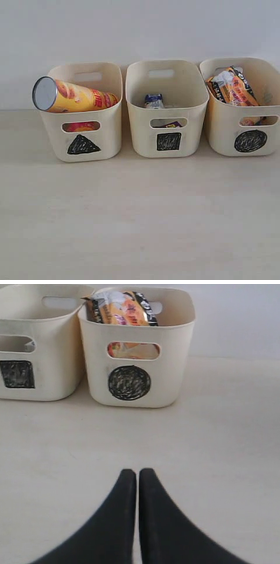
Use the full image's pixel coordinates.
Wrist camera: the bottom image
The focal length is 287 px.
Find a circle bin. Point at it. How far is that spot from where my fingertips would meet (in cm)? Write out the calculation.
Where the fingertips would meet: at (140, 487), depth ≈ 12.0 cm
Circle bin: at (129, 382), depth ≈ 45.8 cm
Forward = object depth − fingertip depth = 45.8 − 12.0 = 33.8 cm
Right of the fingertips ≈ -1.9 cm
Down from the fingertips ≈ -7.9 cm
Straight-line distance = √(forward² + right² + down²) = √(33.8² + (-1.9)² + (-7.9)²) = 34.8 cm
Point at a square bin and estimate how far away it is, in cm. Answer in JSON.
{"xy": [17, 374], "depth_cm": 46.5}
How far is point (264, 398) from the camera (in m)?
0.526
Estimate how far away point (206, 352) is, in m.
0.670
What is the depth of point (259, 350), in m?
0.654
